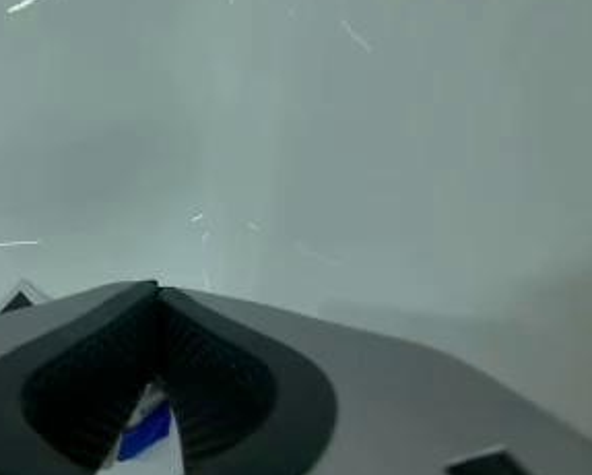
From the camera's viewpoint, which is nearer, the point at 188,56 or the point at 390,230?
the point at 188,56

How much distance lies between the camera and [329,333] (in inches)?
3.50

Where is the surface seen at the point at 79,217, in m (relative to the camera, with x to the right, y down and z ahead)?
(-0.290, -0.011, 0.363)

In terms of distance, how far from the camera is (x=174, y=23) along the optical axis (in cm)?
24.3

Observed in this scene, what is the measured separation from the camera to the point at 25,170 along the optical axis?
0.994ft

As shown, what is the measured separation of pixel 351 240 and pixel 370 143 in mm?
114

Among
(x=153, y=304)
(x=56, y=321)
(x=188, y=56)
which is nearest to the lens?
(x=56, y=321)

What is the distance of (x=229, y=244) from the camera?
1.293 feet

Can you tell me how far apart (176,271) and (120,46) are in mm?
297

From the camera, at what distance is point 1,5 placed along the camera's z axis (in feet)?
0.528

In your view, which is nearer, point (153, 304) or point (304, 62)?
point (153, 304)

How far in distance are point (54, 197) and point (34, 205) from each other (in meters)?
0.043

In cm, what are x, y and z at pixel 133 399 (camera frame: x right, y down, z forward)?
(-5.0, 6.0, 9.9)

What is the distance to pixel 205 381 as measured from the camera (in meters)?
0.093

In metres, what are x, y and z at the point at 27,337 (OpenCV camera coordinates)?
(-0.061, 0.030, 0.059)

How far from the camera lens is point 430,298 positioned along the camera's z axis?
15.92 inches

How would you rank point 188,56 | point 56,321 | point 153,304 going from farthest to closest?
point 188,56
point 153,304
point 56,321

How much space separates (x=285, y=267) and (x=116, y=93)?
29.2 centimetres

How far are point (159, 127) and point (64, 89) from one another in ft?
0.405

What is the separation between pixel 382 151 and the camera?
1.123 feet

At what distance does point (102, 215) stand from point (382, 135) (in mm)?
362

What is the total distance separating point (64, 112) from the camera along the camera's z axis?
270 mm
